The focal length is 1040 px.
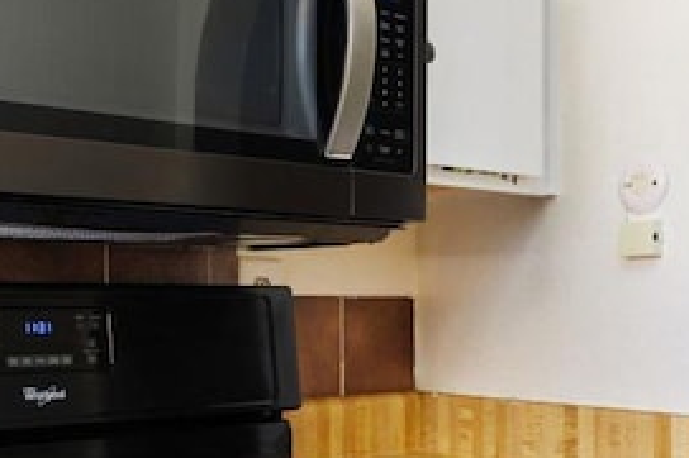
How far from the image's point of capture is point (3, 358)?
4.14 feet

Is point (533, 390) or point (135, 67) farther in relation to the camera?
point (533, 390)

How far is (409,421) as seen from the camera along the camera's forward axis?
1.90m

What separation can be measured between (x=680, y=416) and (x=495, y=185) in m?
0.45

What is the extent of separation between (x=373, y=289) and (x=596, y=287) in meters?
0.42

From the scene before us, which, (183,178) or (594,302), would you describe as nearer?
(183,178)

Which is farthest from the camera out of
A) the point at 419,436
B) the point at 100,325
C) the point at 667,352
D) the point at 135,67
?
the point at 419,436

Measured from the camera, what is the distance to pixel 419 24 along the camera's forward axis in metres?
1.29

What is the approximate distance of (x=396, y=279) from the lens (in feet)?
6.41

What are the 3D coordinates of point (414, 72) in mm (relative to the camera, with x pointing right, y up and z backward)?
(85, 190, -1280)

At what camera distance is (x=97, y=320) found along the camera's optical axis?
1.34 m

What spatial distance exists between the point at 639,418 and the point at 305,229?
0.67m

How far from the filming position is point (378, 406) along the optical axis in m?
1.86

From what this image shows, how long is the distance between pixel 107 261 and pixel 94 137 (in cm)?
48

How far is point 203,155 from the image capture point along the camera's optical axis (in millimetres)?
1117

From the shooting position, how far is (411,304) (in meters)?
1.97

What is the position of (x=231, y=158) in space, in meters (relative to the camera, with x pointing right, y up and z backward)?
(-0.12, 0.08, -1.14)

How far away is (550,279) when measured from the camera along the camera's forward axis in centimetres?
176

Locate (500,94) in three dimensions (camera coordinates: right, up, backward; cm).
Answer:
(24, 20, -159)

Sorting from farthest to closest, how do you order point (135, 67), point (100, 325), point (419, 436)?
point (419, 436) → point (100, 325) → point (135, 67)

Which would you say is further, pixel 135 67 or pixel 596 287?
pixel 596 287

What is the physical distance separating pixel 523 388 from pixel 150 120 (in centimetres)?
95

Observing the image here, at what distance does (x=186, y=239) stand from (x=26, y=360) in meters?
0.27
